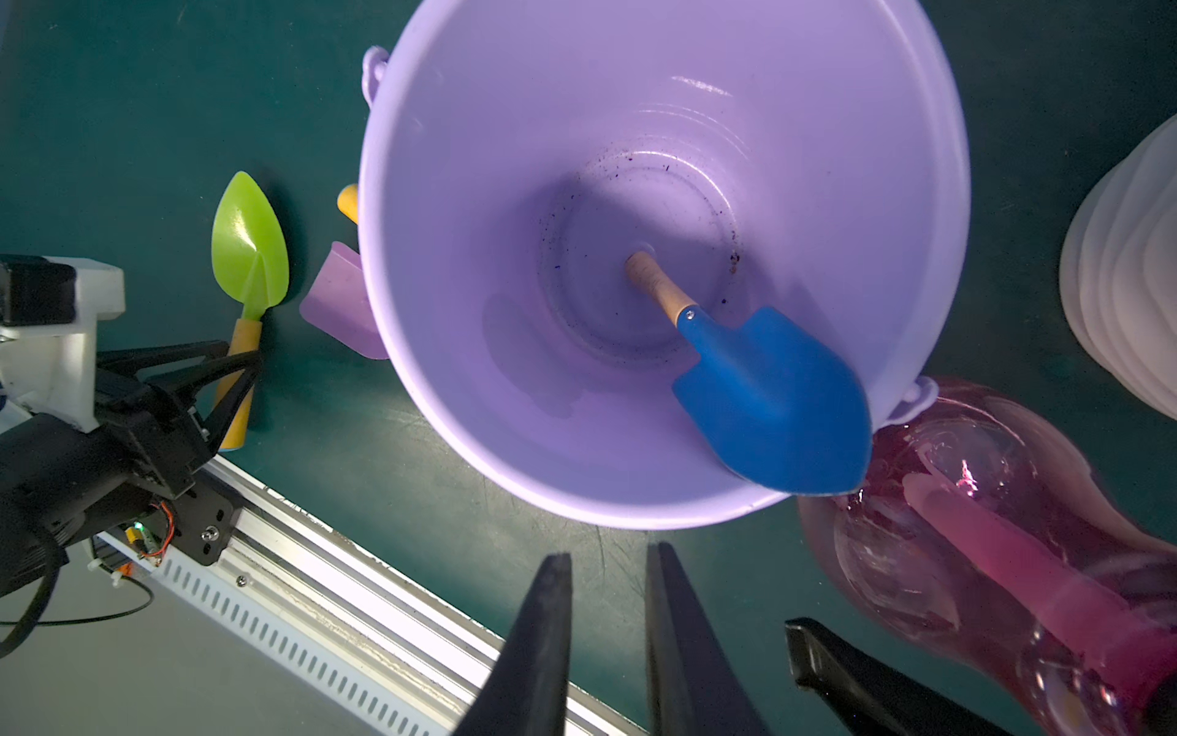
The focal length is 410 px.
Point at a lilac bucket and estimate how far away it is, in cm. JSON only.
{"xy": [745, 136], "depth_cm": 23.9}
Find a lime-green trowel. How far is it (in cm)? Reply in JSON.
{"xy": [251, 264], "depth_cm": 33.9}
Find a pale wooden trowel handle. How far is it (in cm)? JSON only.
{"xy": [643, 269], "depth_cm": 28.0}
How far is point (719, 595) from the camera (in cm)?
33.3
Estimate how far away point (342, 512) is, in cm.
36.9
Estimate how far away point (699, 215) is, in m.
0.304
